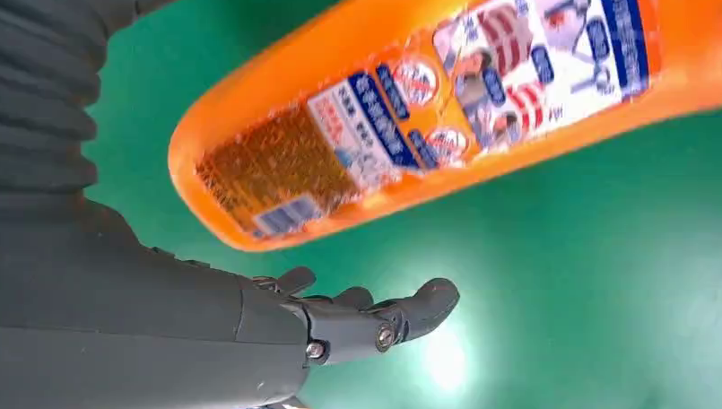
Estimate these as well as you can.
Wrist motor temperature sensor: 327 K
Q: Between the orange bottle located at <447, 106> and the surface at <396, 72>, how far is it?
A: 2.0 centimetres.
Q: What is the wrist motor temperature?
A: The wrist motor temperature is 327 K.
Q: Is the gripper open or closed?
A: It looks open
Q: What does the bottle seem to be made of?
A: Plastic
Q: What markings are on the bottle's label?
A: Printed text and small pictures
